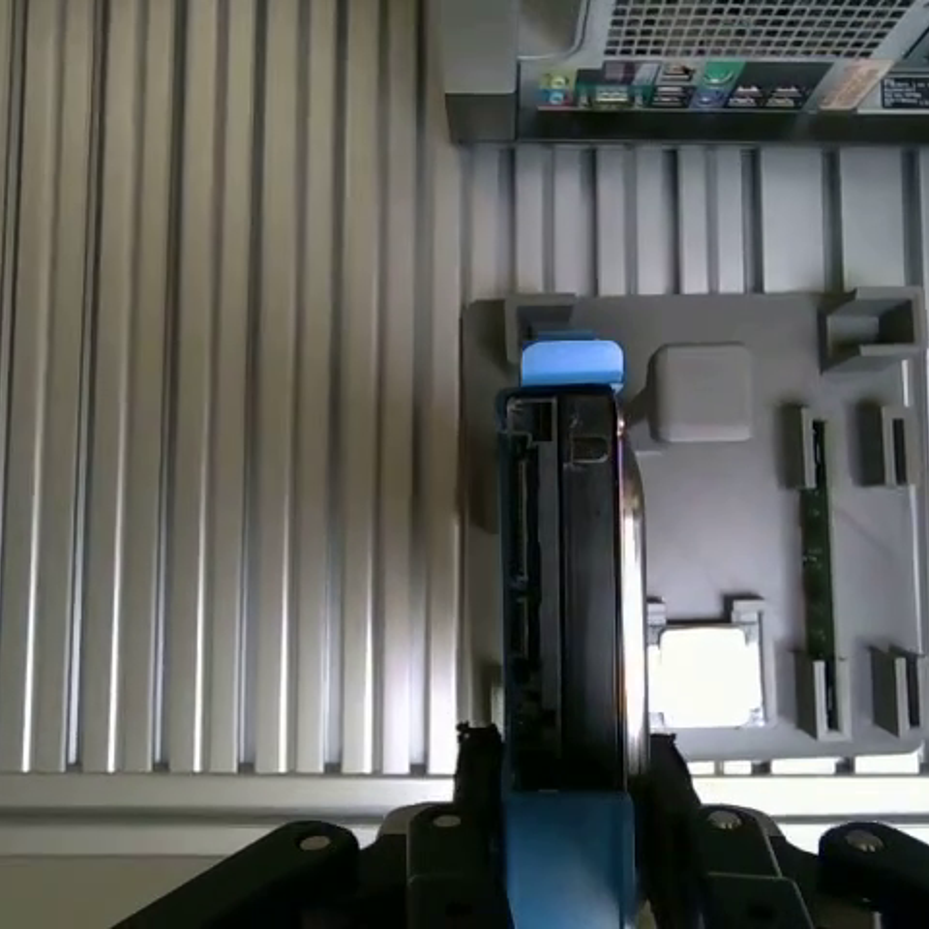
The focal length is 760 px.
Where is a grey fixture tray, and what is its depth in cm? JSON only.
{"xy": [732, 376], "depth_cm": 21.4}
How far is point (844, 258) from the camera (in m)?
0.36
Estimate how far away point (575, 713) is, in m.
0.12
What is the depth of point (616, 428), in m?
0.12
